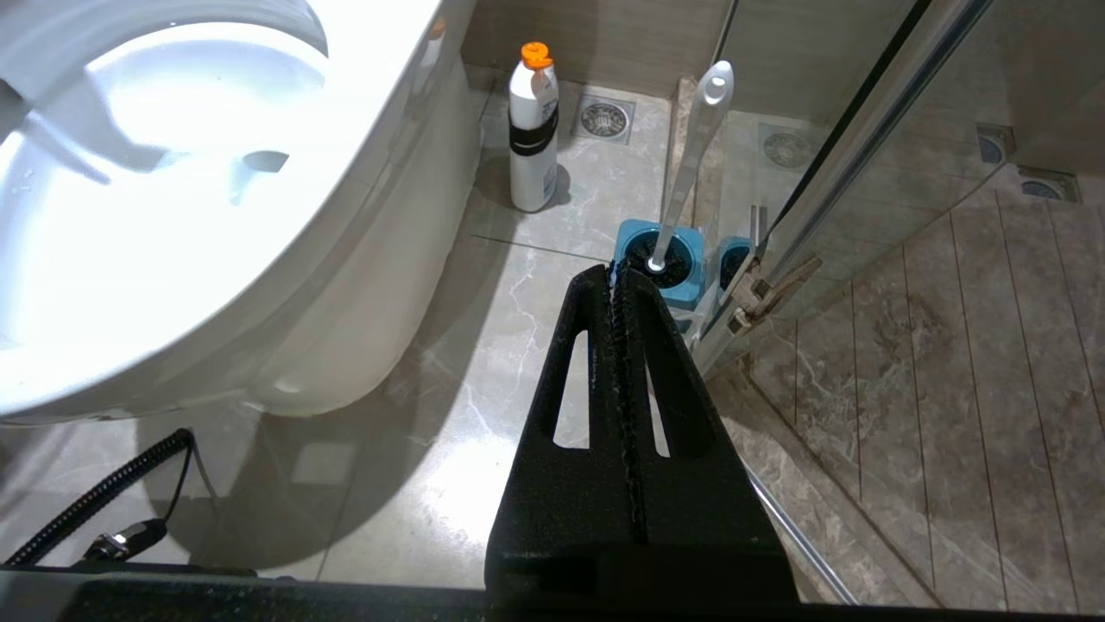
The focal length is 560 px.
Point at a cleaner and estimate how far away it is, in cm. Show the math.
Location: (535, 93)
Edges: (509, 127), (557, 127)
Apparent size = 557 − 509 = 48 px
Actual size ≈ 6.1 cm
Distance = focal length × actual size ÷ apparent size = 560 × 6.1 ÷ 48 = 71.2 cm
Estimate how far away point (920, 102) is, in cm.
25.8
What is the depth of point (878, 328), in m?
0.777
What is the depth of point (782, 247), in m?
0.397
